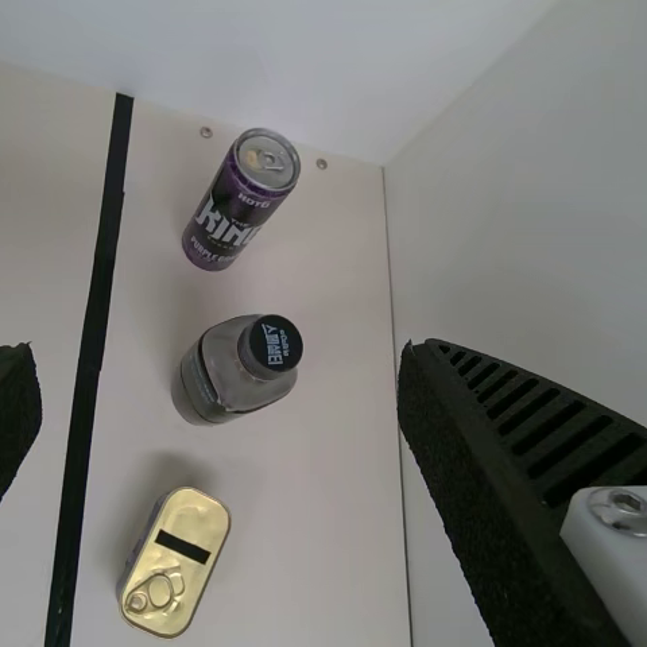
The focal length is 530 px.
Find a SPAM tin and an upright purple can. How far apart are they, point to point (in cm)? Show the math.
SPAM tin: at (175, 561), depth ≈ 38.8 cm
Upright purple can: at (229, 216), depth ≈ 42.8 cm
Offset in the image plane ≈ 26.4 cm
Depth offset = 42.8 - 38.8 = 4.0 cm
Total distance = √(offset in the image plane² + depth offset²) = √(26.4² + 4.0²) = 26.7 cm
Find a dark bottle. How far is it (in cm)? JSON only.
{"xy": [224, 379], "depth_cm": 35.8}
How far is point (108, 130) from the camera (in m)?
0.528
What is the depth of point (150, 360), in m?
0.473
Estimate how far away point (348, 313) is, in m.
0.569
